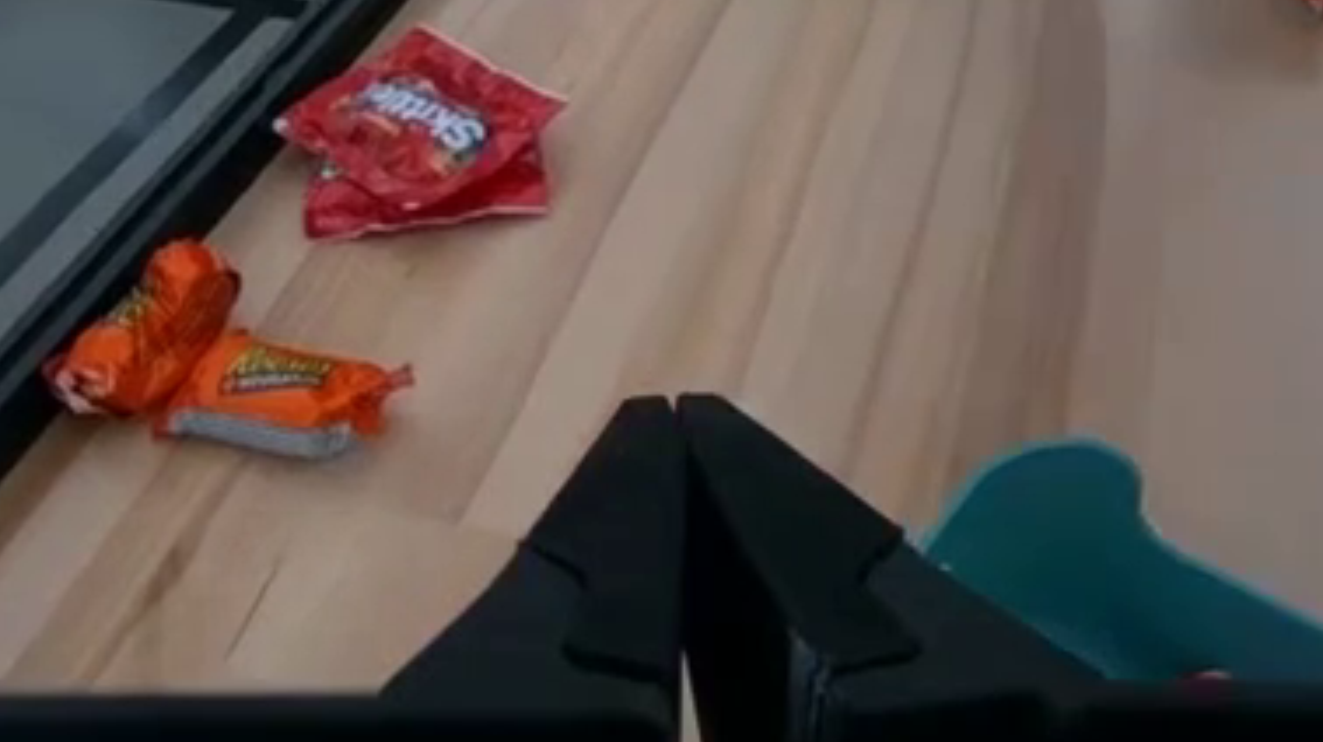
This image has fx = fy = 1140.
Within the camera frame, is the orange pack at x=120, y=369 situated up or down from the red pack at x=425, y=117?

Down.

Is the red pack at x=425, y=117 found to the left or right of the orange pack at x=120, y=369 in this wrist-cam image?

Right.

